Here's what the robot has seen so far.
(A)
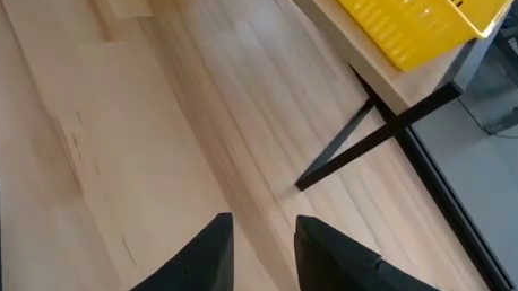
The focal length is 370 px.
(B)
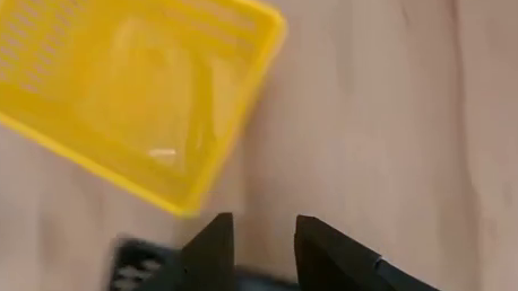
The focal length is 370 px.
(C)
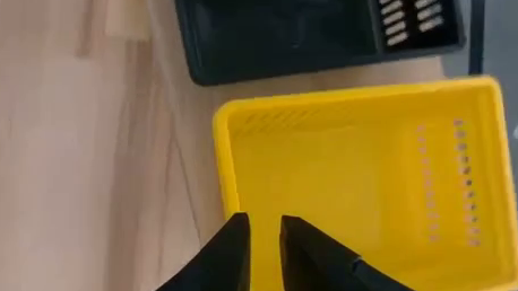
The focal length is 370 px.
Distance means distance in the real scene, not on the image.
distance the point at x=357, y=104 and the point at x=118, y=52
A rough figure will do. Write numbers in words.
twenty-five centimetres
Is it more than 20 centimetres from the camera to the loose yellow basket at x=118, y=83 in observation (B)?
yes
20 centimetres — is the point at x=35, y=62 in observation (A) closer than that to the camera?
no
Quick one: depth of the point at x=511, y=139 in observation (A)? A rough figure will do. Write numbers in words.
two hundred thirty-one centimetres
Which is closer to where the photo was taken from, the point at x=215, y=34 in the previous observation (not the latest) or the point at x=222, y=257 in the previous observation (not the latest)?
the point at x=222, y=257 in the previous observation (not the latest)
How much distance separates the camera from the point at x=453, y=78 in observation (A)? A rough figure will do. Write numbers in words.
twenty-four centimetres
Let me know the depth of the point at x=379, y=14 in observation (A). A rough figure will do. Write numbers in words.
twenty-six centimetres
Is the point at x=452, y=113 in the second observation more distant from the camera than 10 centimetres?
yes
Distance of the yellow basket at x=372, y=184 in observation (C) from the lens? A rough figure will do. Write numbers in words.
twenty-three centimetres
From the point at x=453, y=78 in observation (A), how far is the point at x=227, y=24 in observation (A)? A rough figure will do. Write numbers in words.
twenty-seven centimetres
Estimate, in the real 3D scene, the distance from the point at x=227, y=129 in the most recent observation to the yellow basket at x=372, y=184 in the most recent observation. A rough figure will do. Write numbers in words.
eleven centimetres
